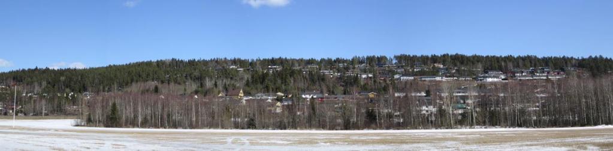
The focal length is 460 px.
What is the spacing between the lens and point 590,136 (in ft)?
126

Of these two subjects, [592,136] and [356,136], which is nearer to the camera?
[592,136]

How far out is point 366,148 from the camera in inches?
1159

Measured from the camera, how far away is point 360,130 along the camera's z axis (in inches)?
3105

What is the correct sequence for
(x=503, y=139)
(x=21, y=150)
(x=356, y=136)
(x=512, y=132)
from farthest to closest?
(x=512, y=132), (x=356, y=136), (x=503, y=139), (x=21, y=150)

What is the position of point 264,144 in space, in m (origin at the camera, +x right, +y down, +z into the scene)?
(-3.11, 5.14, 33.81)

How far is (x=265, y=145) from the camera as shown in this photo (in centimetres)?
3312

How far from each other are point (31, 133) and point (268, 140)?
29217 mm

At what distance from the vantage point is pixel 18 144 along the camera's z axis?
30.9m

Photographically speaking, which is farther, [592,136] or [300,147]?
[592,136]

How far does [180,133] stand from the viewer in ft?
183

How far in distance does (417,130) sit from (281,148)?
48.0 meters

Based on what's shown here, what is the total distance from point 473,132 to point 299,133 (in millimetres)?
22330

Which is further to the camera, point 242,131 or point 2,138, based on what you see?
point 242,131

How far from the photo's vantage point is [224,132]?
2453 inches

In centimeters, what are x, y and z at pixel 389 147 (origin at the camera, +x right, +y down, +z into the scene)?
(546, 473, 3009)

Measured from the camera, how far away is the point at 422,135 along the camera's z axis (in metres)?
50.0

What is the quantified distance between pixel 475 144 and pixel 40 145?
29015 mm

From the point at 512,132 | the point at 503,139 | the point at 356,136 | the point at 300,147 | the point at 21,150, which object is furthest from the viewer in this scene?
the point at 512,132

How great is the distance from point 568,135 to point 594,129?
2038cm

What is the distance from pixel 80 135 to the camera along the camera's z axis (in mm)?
46219

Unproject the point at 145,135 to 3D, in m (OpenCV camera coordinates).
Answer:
(-17.07, 6.38, 48.25)

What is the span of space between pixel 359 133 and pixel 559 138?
24.8m
